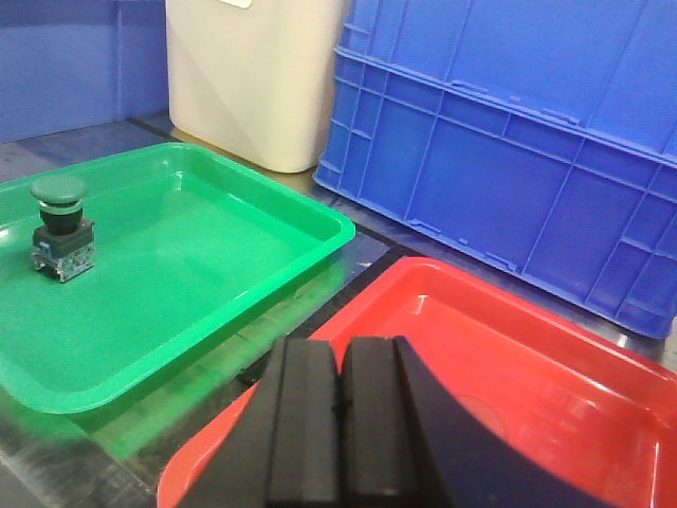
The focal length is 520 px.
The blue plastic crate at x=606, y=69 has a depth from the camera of 451 mm.
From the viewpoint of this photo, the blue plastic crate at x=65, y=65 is 623 mm away.
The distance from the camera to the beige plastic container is 617 mm.
